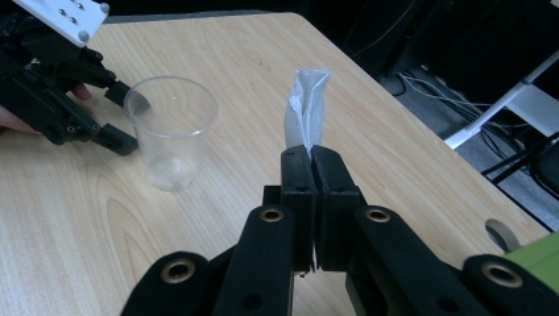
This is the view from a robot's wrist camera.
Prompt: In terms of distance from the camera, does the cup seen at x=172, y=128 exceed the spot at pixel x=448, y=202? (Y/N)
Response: N.

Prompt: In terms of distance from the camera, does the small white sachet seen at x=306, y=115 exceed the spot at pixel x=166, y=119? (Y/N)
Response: N.

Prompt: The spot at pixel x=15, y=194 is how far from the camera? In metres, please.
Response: Estimated at 0.238 metres.

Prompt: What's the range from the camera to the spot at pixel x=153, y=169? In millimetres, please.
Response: Roughly 250 millimetres from the viewpoint.

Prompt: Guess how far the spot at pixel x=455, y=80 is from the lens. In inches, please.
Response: Close to 71.6 inches.

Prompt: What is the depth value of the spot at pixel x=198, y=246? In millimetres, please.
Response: Looks like 254 millimetres.

